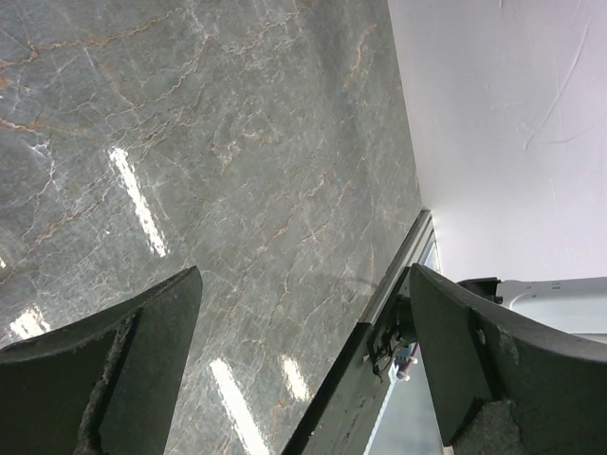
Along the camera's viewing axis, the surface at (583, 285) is 42 cm out.
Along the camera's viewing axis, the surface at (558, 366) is 6 cm out.
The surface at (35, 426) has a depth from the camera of 6 cm.
